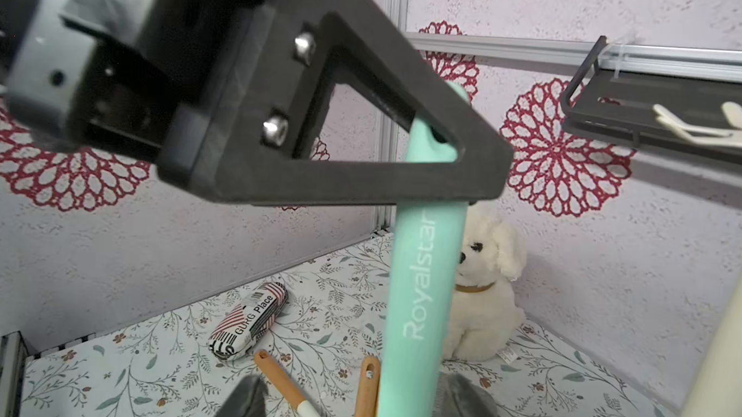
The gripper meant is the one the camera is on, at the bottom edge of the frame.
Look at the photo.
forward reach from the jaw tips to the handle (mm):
15
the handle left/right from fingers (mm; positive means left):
-17
